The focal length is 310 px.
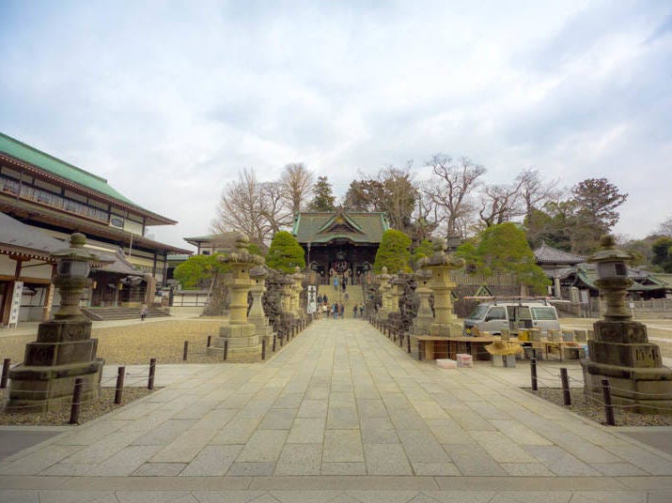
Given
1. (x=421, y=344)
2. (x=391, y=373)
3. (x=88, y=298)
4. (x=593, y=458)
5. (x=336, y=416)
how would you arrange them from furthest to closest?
(x=88, y=298)
(x=421, y=344)
(x=391, y=373)
(x=336, y=416)
(x=593, y=458)

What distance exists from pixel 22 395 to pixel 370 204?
161ft

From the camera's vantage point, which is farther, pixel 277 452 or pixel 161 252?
pixel 161 252

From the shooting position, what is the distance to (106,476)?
10.3ft

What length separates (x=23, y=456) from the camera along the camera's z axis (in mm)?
3506

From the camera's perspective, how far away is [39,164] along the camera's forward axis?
27756 mm

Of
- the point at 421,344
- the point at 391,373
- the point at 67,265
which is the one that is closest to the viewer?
the point at 67,265

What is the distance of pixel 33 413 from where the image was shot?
15.5 feet

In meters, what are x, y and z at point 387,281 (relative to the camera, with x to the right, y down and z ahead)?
(3.45, 1.97, 20.09)

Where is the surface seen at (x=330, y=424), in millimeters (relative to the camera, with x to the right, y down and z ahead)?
(-72, 2469, 4344)

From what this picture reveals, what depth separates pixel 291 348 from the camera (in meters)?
10.9

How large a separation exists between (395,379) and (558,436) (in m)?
3.33

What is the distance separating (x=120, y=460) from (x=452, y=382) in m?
5.92

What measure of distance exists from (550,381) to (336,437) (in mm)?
5729

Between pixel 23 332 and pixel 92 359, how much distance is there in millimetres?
14635

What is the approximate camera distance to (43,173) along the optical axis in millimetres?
24613

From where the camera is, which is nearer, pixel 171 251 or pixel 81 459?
pixel 81 459

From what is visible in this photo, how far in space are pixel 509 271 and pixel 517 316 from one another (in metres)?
14.8

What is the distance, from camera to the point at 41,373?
15.9 feet

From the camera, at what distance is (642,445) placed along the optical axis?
3713mm

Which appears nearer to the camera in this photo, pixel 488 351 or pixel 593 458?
pixel 593 458

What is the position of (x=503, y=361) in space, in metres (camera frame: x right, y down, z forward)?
(4.64, 3.06, 8.36)

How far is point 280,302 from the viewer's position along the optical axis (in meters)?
15.4
